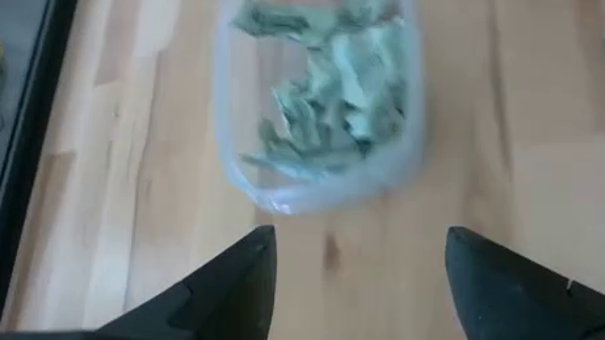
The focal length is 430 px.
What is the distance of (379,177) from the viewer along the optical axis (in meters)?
0.199

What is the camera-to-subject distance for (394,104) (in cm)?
16.4

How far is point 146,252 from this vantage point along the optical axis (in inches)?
10.38

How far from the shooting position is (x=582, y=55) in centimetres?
17.0

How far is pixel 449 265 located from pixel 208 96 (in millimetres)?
212

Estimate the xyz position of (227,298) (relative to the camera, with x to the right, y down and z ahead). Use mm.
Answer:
(-12, 21, 69)

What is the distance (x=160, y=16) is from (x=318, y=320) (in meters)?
0.256

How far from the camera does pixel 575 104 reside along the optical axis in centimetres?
16.7

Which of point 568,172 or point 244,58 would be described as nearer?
point 568,172

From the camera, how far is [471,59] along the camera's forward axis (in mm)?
195

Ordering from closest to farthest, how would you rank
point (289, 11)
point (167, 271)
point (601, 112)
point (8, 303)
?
point (601, 112) → point (289, 11) → point (167, 271) → point (8, 303)

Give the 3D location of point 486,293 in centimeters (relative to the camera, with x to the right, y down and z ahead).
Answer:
(3.7, 2.5, 8.3)

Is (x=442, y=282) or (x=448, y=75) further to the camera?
(x=448, y=75)

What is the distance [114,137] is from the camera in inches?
12.32

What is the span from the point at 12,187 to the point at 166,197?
159mm

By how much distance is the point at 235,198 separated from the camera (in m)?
0.241

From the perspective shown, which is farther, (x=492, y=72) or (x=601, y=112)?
(x=492, y=72)

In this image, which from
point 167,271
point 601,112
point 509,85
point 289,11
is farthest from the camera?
point 167,271

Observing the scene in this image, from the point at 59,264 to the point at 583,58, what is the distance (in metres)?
0.333

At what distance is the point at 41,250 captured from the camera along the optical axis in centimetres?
31.6

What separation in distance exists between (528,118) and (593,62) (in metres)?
0.034

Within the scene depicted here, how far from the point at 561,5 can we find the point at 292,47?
140 mm

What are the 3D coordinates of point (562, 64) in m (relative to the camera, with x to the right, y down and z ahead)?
(0.110, -0.044, 0.173)
